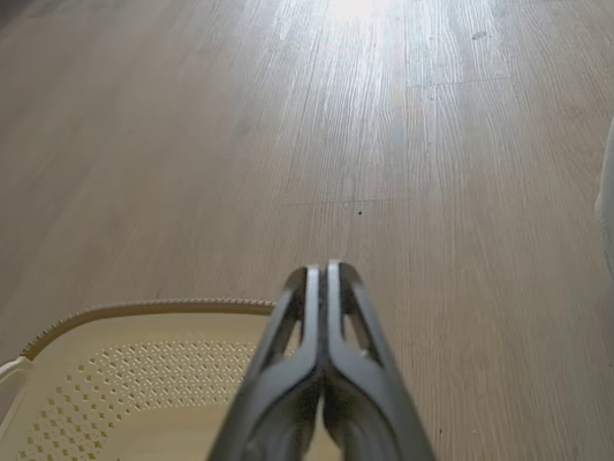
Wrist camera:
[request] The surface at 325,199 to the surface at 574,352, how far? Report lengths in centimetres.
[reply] 37.3cm
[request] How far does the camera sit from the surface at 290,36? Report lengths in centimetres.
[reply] 120.3cm
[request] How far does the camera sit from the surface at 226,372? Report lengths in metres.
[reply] 0.518m
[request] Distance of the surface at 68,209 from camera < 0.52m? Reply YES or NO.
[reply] NO
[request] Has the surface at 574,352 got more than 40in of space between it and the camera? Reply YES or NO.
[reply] NO
